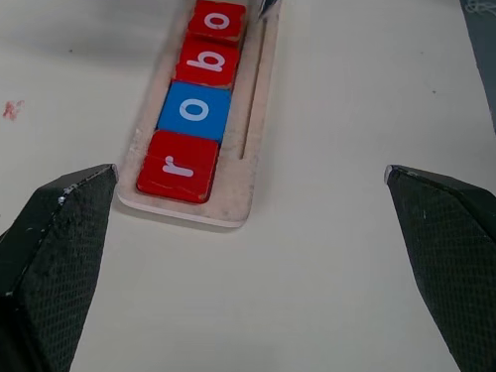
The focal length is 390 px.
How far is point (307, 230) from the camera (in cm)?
17.0
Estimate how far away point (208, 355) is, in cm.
14.0
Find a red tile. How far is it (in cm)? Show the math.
Pixel: (179, 167)
Endpoints: (144, 159), (213, 174)
Span in the image = √((213 − 144)² + (174 − 159)²) = 71 px
Real span ≈ 3.1 cm
Depth = focal length × real span / span in the image = 390 × 3.1 / 71 = 17.0 cm
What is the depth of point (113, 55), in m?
0.21
